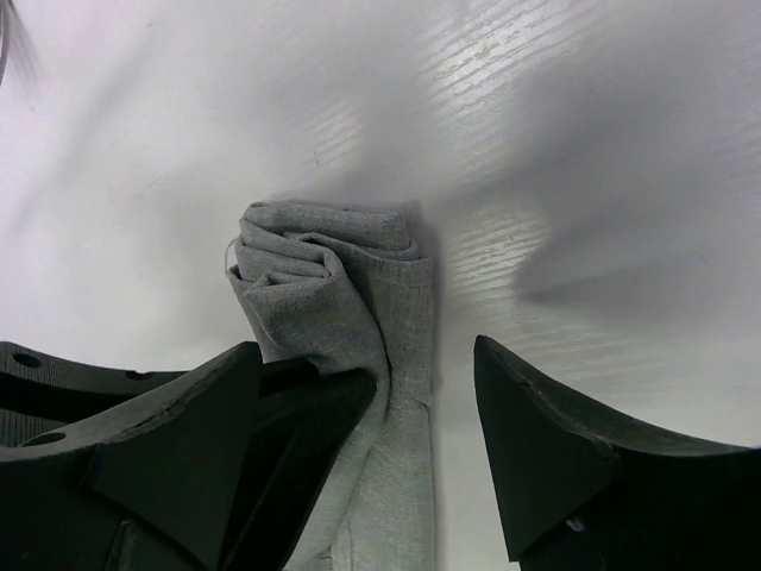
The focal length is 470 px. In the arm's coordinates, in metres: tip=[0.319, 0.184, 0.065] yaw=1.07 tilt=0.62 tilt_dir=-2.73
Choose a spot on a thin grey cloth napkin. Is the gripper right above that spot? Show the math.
Thin grey cloth napkin: at (358, 299)
Going straight down, the gripper lands at: (412, 302)
Error right in the picture ~ -0.020 m
Error up in the picture ~ -0.002 m
Picture right, in the arm's axes = (cos(yaw), sin(yaw)) = (cos(1.07), sin(1.07)) = (0.480, 0.877)
Picture up, in the arm's axes = (-sin(yaw), cos(yaw)) = (-0.877, 0.480)
Move = error right * picture right + error up * picture up = -0.020 * (0.480, 0.877) + (-0.002) * (-0.877, 0.480) = (-0.008, -0.018) m
Goal = tip + move = (0.319, 0.184) + (-0.008, -0.018) = (0.311, 0.166) m
Distance to move = sqrt((-0.008)**2 + (-0.018)**2) = 0.01970 m
Lined up (within 0.02 m)? 0.01970 < 0.02, so yes
